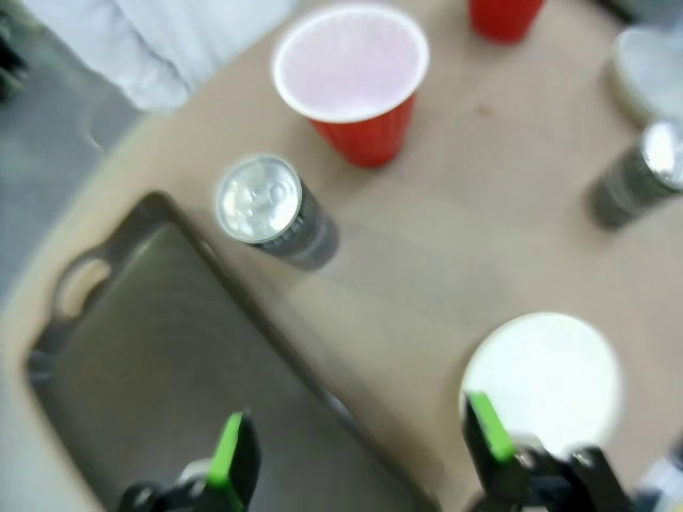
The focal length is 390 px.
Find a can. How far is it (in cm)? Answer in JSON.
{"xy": [267, 208], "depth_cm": 20.6}
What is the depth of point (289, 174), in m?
0.206
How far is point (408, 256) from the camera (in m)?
0.300
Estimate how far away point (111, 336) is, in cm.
33.5
